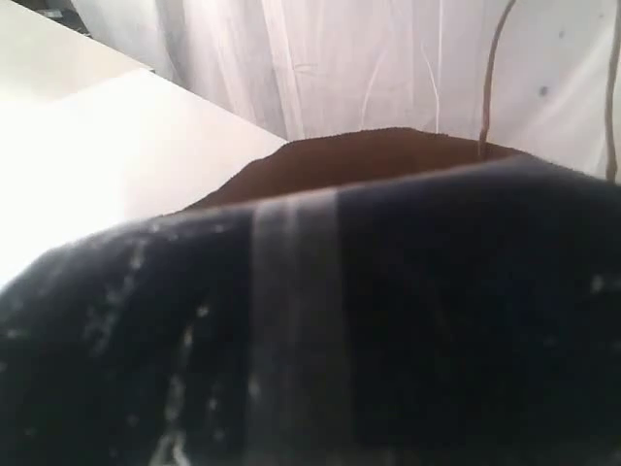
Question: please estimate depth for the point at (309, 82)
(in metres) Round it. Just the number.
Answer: 0.77

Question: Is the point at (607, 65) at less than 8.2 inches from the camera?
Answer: No

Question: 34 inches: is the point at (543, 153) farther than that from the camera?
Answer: No

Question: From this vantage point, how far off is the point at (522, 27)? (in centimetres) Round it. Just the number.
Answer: 49

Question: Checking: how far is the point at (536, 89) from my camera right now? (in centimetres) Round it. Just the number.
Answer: 51

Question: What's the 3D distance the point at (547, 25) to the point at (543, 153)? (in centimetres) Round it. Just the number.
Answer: 15

